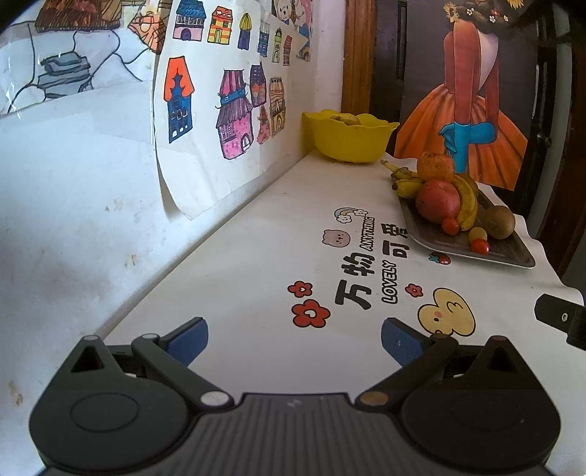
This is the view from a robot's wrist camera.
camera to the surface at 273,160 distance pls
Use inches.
Depth: 17.4 in.

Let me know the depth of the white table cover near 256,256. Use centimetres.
Its depth is about 27.5 cm.

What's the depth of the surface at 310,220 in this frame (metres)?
Somewhere near 0.349 m.

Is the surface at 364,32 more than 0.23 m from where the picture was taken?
yes

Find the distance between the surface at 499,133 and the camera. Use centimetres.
Depth: 75.9 cm.

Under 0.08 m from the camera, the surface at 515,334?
no

